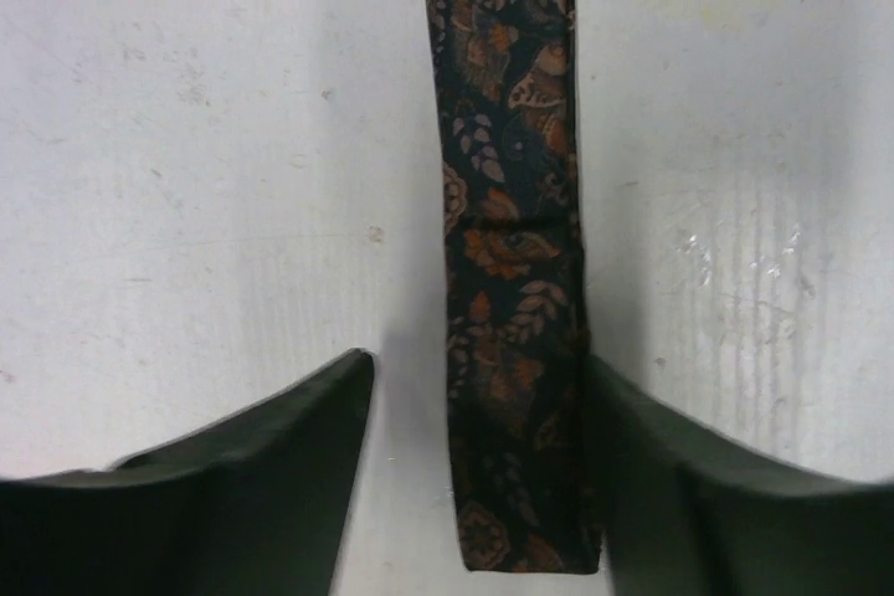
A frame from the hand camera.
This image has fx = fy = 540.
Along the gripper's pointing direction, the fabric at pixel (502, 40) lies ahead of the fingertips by 2in.
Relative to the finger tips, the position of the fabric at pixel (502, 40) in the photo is higher.
